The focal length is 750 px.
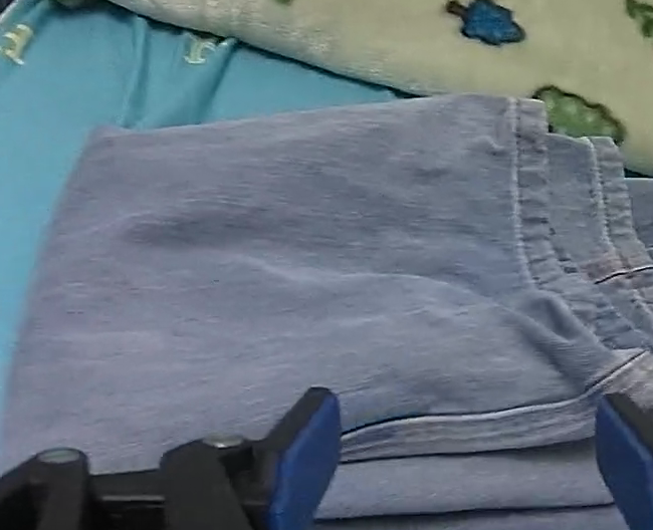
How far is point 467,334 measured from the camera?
0.860 ft

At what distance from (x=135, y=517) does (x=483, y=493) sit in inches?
6.57

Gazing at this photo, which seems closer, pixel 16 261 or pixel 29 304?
pixel 29 304

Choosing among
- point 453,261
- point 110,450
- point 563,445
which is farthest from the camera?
point 453,261

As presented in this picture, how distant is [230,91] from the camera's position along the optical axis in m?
0.516

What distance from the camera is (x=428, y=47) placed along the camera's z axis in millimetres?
519

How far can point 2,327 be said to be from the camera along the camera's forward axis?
33.0 cm

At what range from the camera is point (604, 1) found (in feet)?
1.761

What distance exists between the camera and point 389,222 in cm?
32.7

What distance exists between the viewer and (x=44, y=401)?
248mm

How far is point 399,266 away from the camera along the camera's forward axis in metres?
0.319

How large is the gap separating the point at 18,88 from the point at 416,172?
1.043 feet

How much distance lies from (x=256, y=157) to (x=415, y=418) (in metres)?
0.139

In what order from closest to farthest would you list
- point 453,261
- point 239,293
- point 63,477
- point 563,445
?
point 63,477
point 563,445
point 239,293
point 453,261

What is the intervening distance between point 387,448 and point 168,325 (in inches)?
3.60

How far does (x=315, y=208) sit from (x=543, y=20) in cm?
30.7

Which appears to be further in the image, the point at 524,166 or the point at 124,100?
the point at 124,100

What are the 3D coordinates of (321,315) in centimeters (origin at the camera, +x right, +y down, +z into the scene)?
(-0.2, 1.9, 27.9)

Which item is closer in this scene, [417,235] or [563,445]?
[563,445]

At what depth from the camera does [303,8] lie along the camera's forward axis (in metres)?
0.524

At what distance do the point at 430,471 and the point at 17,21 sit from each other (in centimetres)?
50.7

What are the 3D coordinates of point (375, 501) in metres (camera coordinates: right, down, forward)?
(0.014, 0.076, 0.234)

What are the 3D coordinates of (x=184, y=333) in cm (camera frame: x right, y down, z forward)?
(-5.3, 2.5, 27.1)
